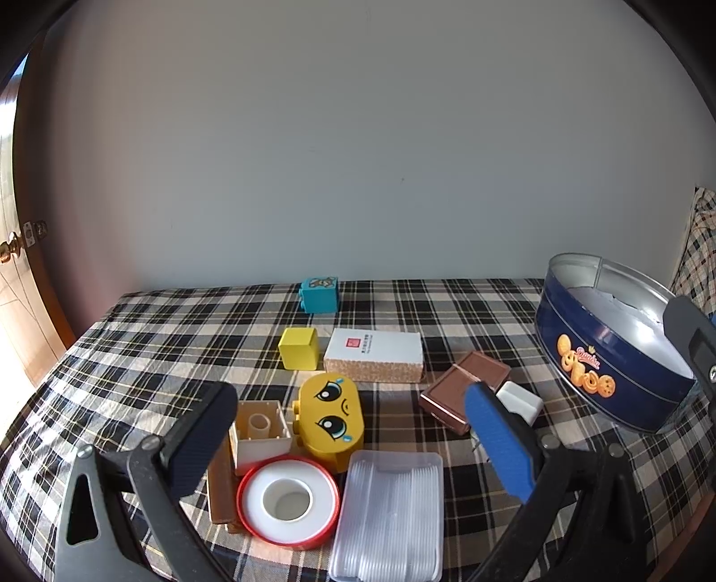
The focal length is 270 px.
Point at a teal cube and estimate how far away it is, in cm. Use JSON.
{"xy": [319, 295], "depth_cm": 29.7}
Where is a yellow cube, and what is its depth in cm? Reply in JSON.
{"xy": [298, 348], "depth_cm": 21.9}
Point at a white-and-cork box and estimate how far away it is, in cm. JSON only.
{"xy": [373, 354], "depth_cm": 20.6}
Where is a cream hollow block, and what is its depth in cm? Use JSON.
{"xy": [261, 433], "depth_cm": 13.1}
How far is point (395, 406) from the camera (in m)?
0.191
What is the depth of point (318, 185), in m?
0.327
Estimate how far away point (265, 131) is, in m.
0.293
